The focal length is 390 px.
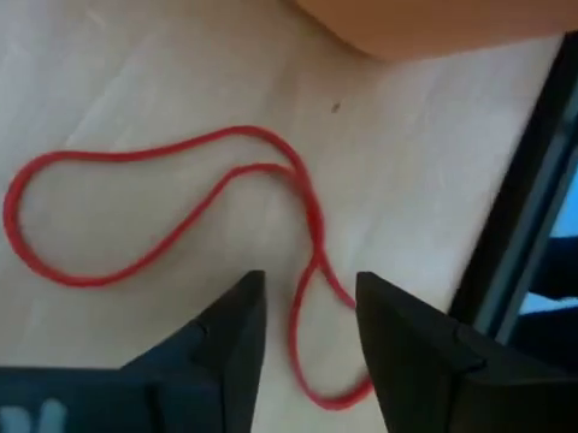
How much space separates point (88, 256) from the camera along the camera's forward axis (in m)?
0.088

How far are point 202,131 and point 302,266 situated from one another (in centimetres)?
4.7

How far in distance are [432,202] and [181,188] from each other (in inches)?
3.28

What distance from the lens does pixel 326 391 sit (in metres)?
0.119

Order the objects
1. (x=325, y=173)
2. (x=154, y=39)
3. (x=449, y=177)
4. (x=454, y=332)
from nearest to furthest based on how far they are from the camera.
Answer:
(x=454, y=332) < (x=154, y=39) < (x=325, y=173) < (x=449, y=177)

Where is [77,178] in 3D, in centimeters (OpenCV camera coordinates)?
(-4.8, -0.9, 8.6)

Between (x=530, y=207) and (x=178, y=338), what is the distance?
14.0cm

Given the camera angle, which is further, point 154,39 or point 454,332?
point 154,39

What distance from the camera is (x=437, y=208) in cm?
13.4

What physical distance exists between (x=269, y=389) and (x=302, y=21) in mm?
104

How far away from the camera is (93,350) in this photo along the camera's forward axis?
0.089 m

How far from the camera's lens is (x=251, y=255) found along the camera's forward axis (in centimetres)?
10.6

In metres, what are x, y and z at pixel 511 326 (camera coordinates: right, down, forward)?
(0.083, 0.041, 0.151)

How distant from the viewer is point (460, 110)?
0.135m

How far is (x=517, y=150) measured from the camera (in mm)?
150

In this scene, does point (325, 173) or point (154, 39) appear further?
point (325, 173)

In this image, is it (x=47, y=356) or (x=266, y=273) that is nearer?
(x=47, y=356)

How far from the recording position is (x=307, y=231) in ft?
0.371

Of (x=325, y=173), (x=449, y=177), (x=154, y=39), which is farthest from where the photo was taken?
(x=449, y=177)

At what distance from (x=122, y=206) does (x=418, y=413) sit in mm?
76

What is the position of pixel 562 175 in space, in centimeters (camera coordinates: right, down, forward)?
(10.7, -1.6, 15.9)

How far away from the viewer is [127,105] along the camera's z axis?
0.090 metres

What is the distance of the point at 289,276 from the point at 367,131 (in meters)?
0.049
